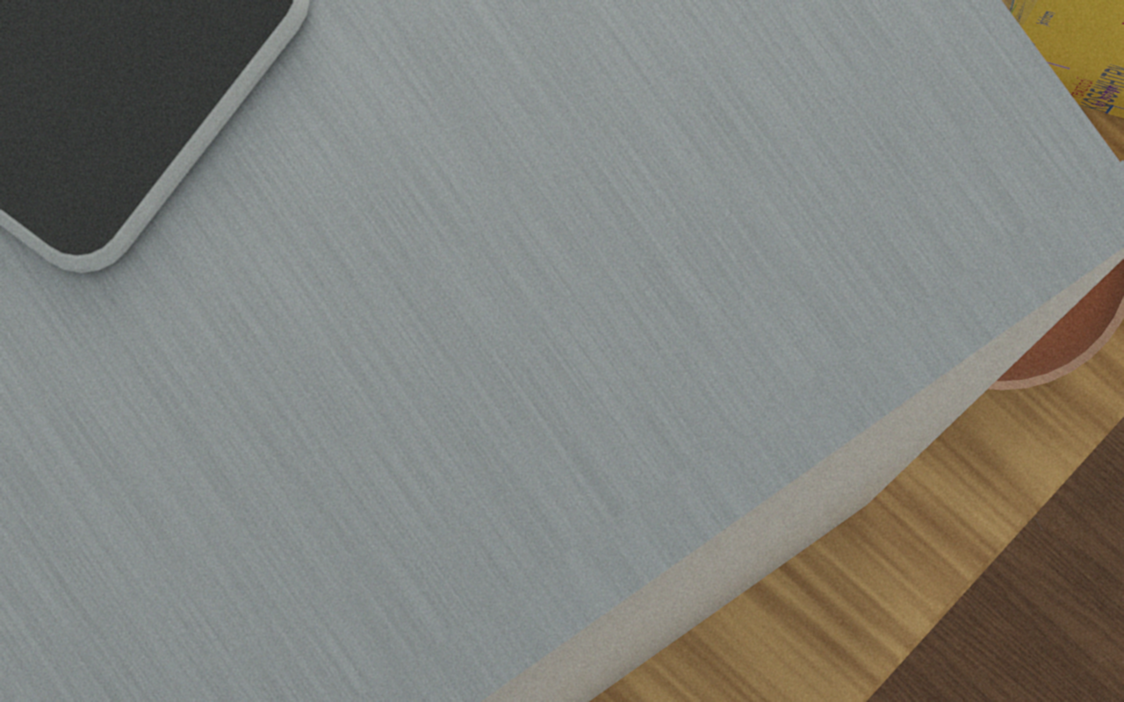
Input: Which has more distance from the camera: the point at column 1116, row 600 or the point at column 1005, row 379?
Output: The point at column 1116, row 600 is the more distant one.
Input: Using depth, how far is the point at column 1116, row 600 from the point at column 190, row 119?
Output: Close to 5.0 feet.
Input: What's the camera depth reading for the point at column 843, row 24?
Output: 2.1 feet or so.
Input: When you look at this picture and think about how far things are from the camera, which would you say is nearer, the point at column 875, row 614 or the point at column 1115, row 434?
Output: The nearer one is the point at column 875, row 614.
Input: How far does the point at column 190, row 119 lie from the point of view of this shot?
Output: 2.1 feet.
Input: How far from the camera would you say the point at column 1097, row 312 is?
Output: Somewhere near 4.2 feet.
